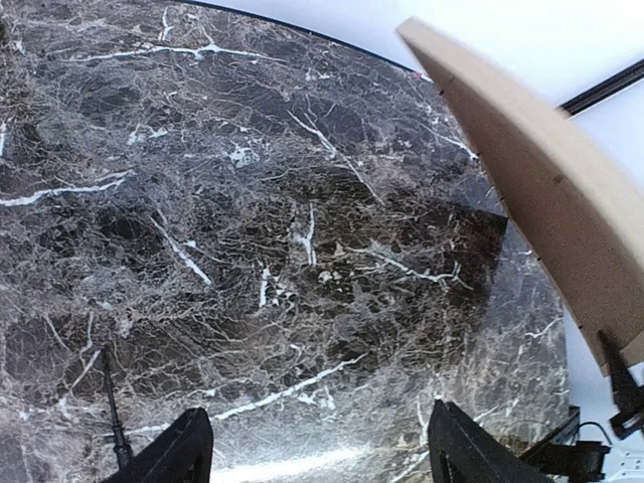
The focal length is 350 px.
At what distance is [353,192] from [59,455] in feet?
1.389

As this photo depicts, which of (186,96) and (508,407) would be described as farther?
(508,407)

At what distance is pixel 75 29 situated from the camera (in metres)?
0.298

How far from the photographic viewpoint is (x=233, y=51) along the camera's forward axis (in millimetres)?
393

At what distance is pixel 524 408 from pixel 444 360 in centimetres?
25.0

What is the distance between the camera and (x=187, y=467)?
0.232ft

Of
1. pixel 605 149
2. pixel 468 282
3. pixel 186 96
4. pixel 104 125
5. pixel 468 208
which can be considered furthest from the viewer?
pixel 605 149

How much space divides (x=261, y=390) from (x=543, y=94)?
0.838 meters

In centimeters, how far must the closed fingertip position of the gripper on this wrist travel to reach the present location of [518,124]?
19.8

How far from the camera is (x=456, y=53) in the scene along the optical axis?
8.97 inches

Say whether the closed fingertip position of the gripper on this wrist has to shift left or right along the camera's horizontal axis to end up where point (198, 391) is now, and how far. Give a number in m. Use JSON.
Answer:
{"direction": "left", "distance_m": 0.105}

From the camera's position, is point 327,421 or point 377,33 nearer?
point 327,421

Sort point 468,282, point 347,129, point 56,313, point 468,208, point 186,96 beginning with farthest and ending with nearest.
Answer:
point 468,208
point 468,282
point 347,129
point 186,96
point 56,313

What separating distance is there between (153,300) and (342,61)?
1.403 ft

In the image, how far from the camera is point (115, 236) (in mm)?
280

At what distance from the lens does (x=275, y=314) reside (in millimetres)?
333

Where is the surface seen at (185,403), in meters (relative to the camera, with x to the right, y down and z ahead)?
(-0.114, 0.143, 0.271)

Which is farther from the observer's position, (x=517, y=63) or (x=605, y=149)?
(x=605, y=149)

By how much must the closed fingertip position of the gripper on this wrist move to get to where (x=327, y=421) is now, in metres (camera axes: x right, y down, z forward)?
(0.012, 0.131, 0.234)

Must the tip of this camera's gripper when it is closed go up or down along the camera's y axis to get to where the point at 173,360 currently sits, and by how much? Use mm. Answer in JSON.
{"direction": "down", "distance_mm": 51}

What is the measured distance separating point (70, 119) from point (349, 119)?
1.143ft

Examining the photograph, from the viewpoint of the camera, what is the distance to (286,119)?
401 millimetres

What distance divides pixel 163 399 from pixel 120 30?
42.0 centimetres

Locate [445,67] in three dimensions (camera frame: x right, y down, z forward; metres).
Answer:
(0.102, -0.136, 0.231)

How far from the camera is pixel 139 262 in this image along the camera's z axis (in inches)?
11.25

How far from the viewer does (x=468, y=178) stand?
548mm

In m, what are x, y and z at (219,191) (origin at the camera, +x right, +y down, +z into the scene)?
(-0.095, -0.052, 0.340)
